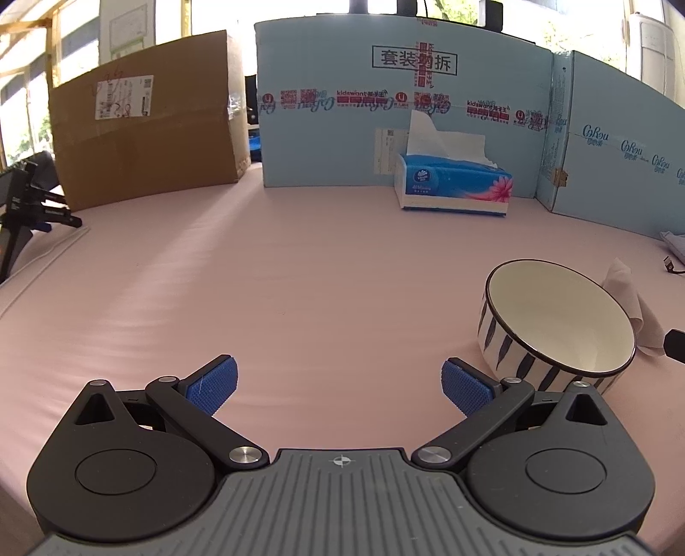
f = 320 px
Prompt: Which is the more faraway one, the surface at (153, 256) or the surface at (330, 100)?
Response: surface at (330, 100)

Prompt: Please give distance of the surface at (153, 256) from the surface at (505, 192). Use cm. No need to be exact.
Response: 46

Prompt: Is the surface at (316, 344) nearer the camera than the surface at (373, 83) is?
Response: Yes

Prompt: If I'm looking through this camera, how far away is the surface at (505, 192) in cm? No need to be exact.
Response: 38

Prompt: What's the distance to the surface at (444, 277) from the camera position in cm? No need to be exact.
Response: 29

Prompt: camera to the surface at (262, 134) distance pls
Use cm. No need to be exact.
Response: 45

